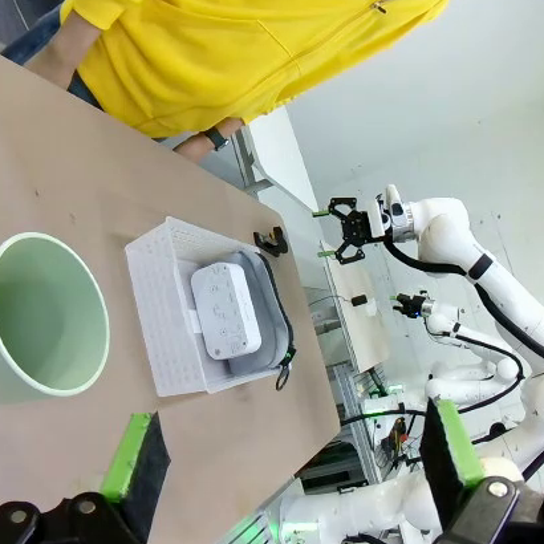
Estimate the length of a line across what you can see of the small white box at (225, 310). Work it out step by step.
Real size ~ 13.6 cm
Endpoints: (214, 265), (237, 356)
Size in pixels = sqrt((237 - 214)**2 + (356 - 265)**2) = 94 px
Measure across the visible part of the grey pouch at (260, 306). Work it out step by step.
Real size ~ 17.9 cm
Endpoints: (259, 253), (262, 370)
Size in pixels = sqrt((262 - 259)**2 + (370 - 253)**2) = 117 px
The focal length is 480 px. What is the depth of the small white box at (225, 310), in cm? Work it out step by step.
Distance = focal length * real size / size in pixels = 480 * 13.6 / 94 = 69.4 cm
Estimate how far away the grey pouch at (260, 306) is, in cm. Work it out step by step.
Distance = focal length * real size / size in pixels = 480 * 17.9 / 117 = 73.4 cm
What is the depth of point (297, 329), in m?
1.084
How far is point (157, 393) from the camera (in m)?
0.551
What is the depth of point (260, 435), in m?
0.754
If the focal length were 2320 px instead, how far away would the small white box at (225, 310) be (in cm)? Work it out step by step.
Distance = focal length * real size / size in pixels = 2320 * 13.6 / 94 = 335.7 cm
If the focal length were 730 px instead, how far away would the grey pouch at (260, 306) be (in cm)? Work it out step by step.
Distance = focal length * real size / size in pixels = 730 * 17.9 / 117 = 111.7 cm
